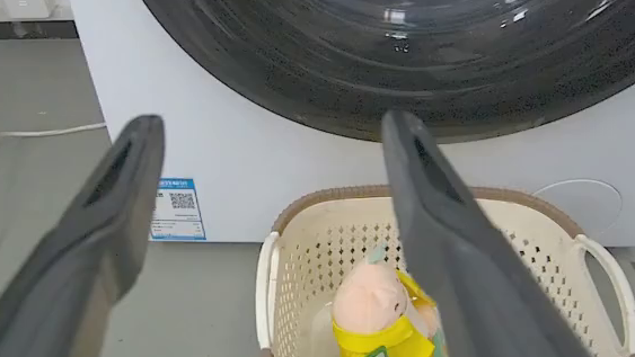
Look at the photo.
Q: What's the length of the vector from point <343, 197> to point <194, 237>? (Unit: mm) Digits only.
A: 211
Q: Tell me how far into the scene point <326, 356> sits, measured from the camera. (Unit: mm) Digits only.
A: 597
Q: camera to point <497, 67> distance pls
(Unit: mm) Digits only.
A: 458
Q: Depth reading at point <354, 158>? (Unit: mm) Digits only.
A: 586
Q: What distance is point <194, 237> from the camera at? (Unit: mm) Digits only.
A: 686
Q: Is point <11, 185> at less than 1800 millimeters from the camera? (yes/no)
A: yes
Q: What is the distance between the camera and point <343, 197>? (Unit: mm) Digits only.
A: 584
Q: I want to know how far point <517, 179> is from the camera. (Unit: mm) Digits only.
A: 602
